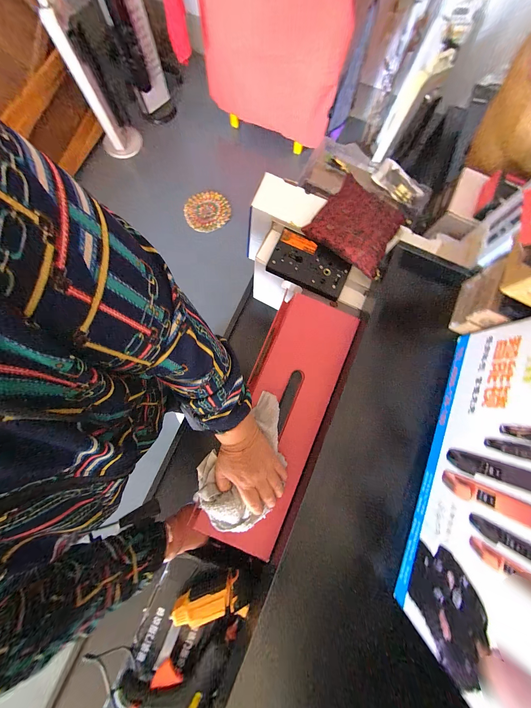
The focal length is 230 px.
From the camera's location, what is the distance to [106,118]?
131.5cm

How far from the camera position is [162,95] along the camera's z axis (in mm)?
1522

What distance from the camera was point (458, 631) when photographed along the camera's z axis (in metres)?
0.276

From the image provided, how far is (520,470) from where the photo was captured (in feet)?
0.923

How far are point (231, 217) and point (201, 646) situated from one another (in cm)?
173.6

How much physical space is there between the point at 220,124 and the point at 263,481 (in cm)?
217.0

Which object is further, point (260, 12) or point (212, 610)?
point (260, 12)

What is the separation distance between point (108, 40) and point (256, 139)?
90.3 centimetres

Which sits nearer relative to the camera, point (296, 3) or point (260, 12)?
point (296, 3)

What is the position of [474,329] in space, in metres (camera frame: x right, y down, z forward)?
(0.397, -0.046, 0.436)

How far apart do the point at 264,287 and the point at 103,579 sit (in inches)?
27.51

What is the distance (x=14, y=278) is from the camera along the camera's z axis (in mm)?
107

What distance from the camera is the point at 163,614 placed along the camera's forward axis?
0.440 m

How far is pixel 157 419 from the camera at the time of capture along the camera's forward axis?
0.365m

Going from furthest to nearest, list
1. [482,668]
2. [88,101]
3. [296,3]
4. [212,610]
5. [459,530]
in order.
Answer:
[88,101]
[296,3]
[212,610]
[459,530]
[482,668]

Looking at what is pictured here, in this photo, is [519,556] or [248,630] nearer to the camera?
[519,556]

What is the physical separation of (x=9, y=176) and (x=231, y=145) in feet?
6.786

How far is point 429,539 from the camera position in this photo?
356 mm

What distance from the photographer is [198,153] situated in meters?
1.655

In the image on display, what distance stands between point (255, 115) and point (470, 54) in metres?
1.175

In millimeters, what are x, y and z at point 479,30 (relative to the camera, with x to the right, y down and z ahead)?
(1054, -1594, 1131)

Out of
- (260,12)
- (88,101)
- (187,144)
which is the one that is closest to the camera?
(260,12)

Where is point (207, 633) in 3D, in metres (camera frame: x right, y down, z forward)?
(-0.113, 0.544, 0.445)
